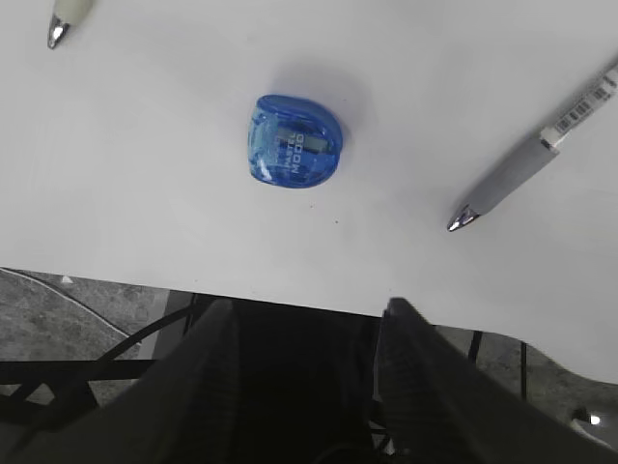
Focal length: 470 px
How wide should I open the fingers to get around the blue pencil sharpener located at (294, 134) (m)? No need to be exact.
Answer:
about 0.04 metres
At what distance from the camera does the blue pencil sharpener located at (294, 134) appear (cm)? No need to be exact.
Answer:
about 20 centimetres
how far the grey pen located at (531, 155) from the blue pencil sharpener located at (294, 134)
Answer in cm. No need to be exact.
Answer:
about 10 centimetres
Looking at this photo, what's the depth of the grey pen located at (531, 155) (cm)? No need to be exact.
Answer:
about 20 centimetres
